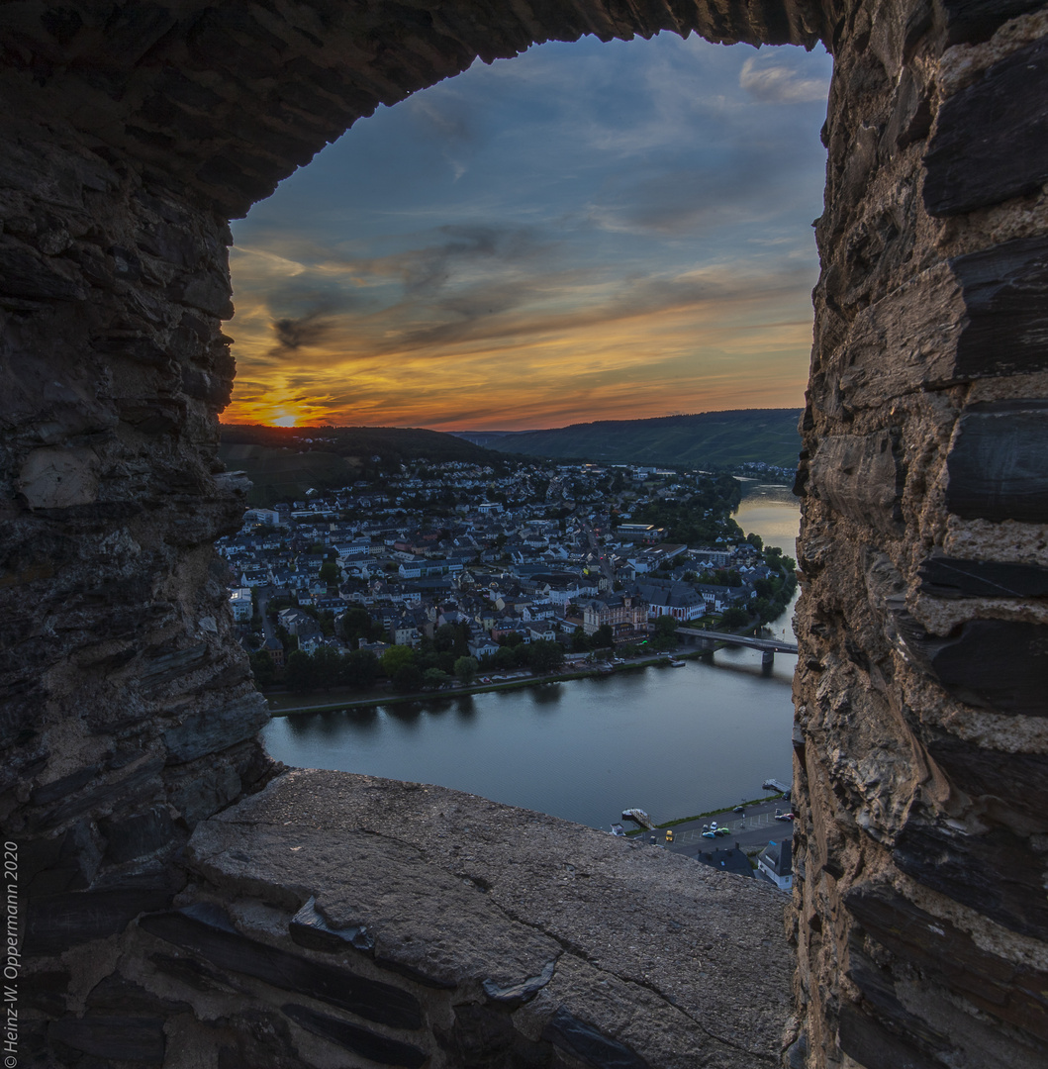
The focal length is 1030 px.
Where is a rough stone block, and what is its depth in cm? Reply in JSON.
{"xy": [282, 965], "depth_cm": 141.1}
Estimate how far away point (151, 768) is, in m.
1.463
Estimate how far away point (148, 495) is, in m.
1.471
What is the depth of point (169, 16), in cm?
138.3
